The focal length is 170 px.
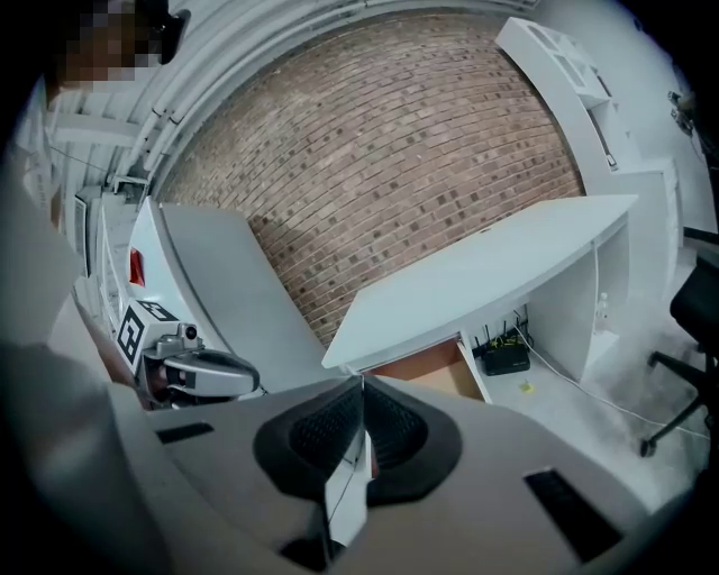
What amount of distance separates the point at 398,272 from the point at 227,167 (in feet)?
4.353

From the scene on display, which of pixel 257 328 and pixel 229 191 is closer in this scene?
pixel 257 328

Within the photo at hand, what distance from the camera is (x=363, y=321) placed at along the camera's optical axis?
0.539 meters

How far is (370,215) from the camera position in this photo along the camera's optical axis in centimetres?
84.3

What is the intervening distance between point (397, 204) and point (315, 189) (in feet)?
1.479

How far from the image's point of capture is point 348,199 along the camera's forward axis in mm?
830

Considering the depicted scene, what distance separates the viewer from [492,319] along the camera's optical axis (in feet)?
2.637

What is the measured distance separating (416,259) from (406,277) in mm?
214

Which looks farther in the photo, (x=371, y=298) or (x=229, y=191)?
(x=229, y=191)

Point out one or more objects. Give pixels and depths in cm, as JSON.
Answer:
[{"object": "small black router", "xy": [504, 356], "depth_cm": 78.2}]

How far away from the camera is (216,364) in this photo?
0.144 metres

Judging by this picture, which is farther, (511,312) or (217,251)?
(511,312)

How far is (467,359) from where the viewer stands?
36.9 cm

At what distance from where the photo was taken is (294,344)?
821 mm

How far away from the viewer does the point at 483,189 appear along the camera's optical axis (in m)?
0.726

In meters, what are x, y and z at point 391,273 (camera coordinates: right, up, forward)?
(0.163, 0.090, 0.921)

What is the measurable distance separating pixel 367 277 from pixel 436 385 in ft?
2.089

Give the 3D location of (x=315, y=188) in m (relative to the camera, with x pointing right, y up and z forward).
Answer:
(-0.255, 0.555, 0.828)
